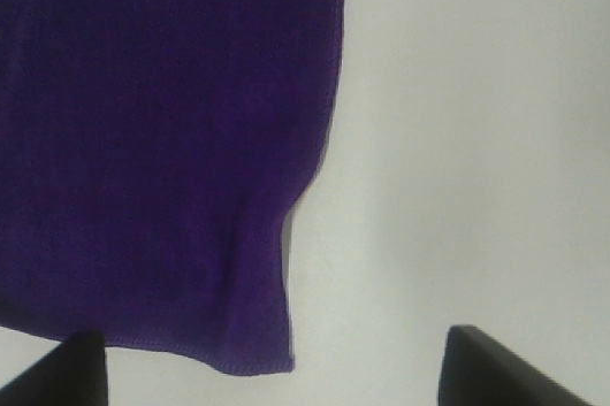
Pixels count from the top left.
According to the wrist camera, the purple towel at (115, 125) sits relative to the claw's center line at 19 millimeters up.
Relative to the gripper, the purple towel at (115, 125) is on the left.
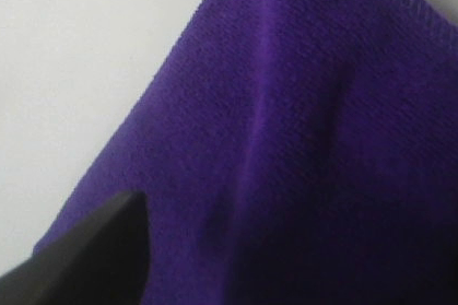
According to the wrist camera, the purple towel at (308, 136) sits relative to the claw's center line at 16 millimeters up.
